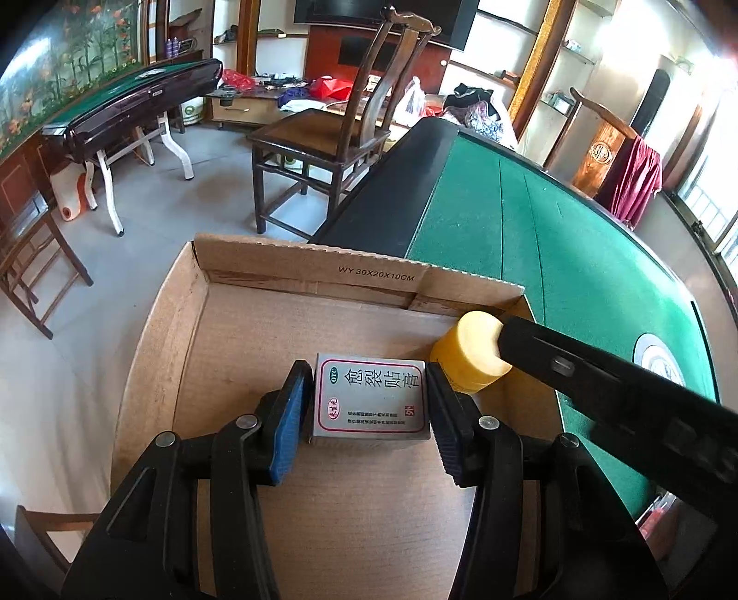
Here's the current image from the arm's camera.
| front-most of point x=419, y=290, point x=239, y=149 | Point x=419, y=290 |
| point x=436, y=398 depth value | 4 in |
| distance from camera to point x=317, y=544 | 4 in |
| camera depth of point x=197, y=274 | 5 in |
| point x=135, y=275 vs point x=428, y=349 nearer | Point x=428, y=349 |
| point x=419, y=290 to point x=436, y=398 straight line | 3 in |
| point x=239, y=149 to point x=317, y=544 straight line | 84 in |
